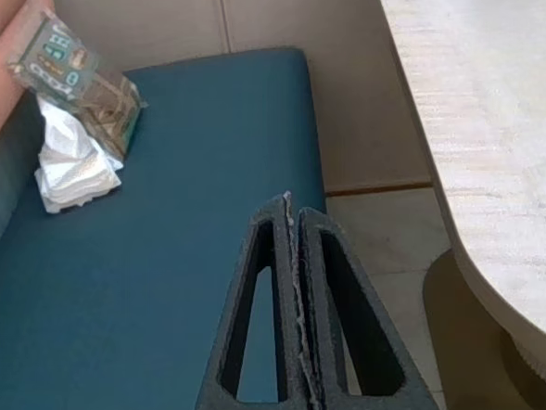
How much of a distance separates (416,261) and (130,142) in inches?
30.16

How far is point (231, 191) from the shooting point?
1011 mm

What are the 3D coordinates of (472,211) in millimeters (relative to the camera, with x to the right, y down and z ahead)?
(132, 4, 411)

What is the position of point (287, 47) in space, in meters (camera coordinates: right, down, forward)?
(0.033, -0.388, 1.514)

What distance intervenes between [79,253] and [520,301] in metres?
0.736

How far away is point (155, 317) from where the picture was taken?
80.0cm

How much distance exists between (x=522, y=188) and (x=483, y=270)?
8.8cm

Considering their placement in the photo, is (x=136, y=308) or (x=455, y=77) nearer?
(x=455, y=77)

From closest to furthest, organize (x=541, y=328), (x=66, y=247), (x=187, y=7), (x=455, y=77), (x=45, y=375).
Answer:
(x=541, y=328) < (x=455, y=77) < (x=45, y=375) < (x=66, y=247) < (x=187, y=7)

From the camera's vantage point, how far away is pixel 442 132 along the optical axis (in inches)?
19.34

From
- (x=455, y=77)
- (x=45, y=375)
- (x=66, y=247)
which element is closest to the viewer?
(x=455, y=77)

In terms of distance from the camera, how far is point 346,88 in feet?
5.224

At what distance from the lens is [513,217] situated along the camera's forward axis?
15.81 inches

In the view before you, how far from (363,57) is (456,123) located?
1.083 m

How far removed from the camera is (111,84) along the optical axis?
1.155m

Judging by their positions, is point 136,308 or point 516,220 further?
point 136,308

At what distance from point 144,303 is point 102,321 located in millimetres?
62

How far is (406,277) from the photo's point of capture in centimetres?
146.6

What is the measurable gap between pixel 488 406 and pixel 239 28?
1008mm

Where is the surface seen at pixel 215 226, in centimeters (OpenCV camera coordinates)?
(-9.2, 3.4, 94.3)

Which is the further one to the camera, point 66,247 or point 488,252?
point 66,247

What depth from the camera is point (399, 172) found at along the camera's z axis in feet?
5.760

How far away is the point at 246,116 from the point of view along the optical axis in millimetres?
1207
